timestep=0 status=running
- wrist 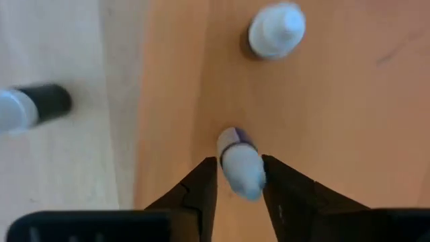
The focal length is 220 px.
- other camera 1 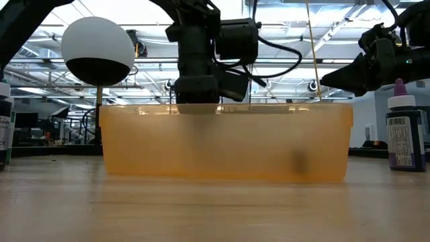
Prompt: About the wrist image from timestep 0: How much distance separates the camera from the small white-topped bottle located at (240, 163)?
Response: 9.1 cm.

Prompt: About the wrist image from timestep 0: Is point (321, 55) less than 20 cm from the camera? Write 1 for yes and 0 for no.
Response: 1

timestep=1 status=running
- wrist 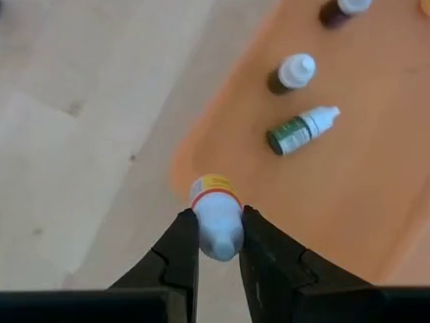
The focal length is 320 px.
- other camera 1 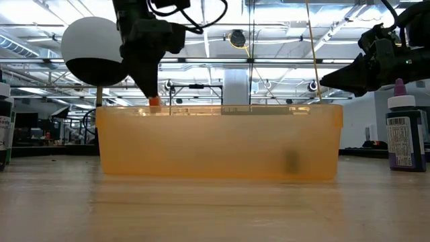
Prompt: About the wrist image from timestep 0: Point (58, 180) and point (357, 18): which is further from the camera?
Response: Point (58, 180).

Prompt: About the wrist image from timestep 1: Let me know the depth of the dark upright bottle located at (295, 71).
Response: 20.4 cm.

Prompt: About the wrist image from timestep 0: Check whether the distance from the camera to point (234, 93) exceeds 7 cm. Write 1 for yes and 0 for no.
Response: 1

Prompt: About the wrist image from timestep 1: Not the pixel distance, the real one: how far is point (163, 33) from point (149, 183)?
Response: 10.4 cm.

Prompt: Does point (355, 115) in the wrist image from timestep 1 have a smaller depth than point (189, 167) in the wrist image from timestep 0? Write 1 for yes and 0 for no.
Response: 0

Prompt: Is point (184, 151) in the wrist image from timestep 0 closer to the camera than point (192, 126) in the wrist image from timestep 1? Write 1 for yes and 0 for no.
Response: 1

